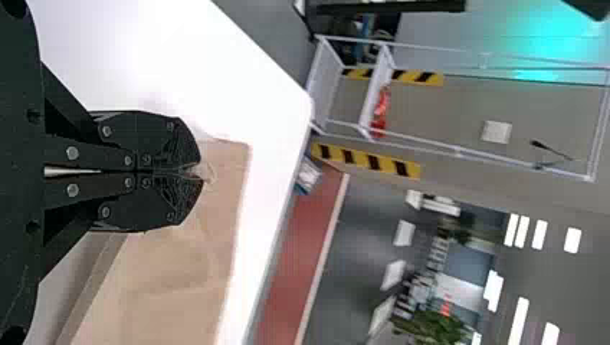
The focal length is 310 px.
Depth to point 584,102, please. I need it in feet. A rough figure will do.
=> It's roughly 5 ft from the lens.
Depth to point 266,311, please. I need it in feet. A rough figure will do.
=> It's roughly 8 ft from the lens.
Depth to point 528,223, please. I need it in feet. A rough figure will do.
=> It's roughly 27 ft from the lens.
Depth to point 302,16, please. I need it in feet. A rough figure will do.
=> It's roughly 6 ft from the lens.
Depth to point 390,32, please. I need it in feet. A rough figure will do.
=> It's roughly 8 ft from the lens.
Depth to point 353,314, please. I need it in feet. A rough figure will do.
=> It's roughly 15 ft from the lens.
